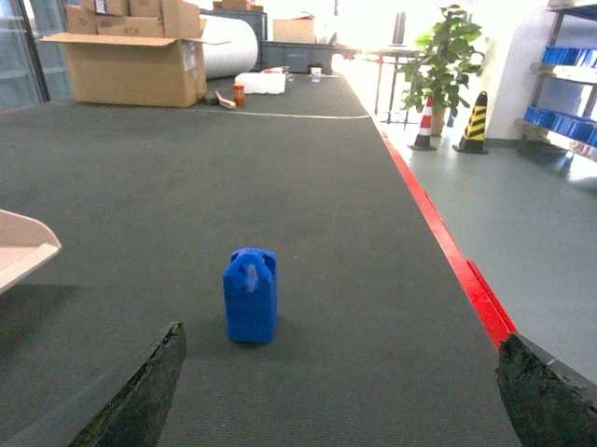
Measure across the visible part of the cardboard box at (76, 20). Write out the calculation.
Actual size: about 9.3 cm
Edges: (67, 20), (94, 20)
Size in pixels = 94 - 67 = 27 px
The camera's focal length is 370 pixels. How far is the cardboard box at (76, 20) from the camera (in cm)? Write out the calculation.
Distance = focal length * actual size / size in pixels = 370 * 9.3 / 27 = 127.4 cm
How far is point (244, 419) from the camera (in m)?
0.299
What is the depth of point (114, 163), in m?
0.868
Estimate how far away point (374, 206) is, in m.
0.713
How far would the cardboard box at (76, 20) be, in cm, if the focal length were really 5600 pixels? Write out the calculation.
Distance = focal length * actual size / size in pixels = 5600 * 9.3 / 27 = 1928.9 cm
